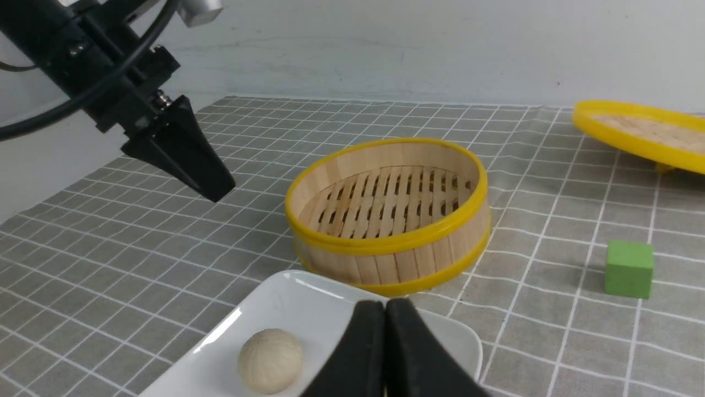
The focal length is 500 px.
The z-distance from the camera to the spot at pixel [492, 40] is 0.804 metres.
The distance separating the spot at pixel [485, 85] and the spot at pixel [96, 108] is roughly 0.659 metres.
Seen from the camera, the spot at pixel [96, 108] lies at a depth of 0.326 metres.
